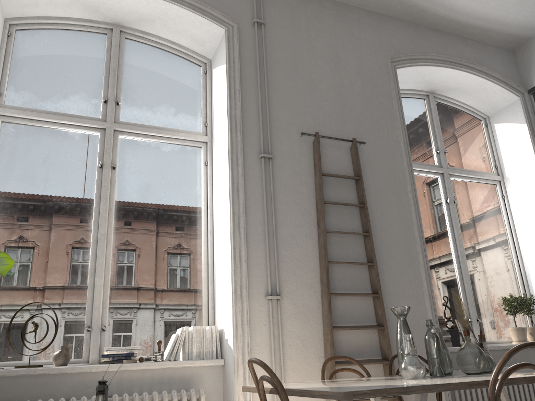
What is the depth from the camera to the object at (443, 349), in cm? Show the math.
Edge pixels: (440, 328), (450, 374)
Real span parallel to the image plane ≈ 27.2 cm
Apparent span = √((450 − 440)² + (374 − 328)²) = 47 px
Focal length ≈ 460 px
Depth = focal length × real span / apparent span = 460 × 27.2 / 47 = 266.2 cm
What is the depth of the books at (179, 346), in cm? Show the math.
Edge pixels: (183, 328), (176, 360)
Real span parallel to the image plane ≈ 24.8 cm
Apparent span = √((183 − 176)² + (360 − 328)²) = 33 px
Depth = focal length × real span / apparent span = 460 × 24.8 / 33 = 345.7 cm
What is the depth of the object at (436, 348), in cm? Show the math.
Edge pixels: (428, 319), (438, 377)
Real span parallel to the image plane ≈ 32.6 cm
Apparent span = √((438 − 428)² + (377 − 319)²) = 59 px
Depth = focal length × real span / apparent span = 460 × 32.6 / 59 = 254.2 cm
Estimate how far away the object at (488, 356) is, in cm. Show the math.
Edge pixels: (483, 335), (489, 372)
Real span parallel to the image plane ≈ 22.6 cm
Apparent span = √((489 − 483)² + (372 − 335)²) = 37 px
Depth = focal length × real span / apparent span = 460 × 22.6 / 37 = 281.0 cm
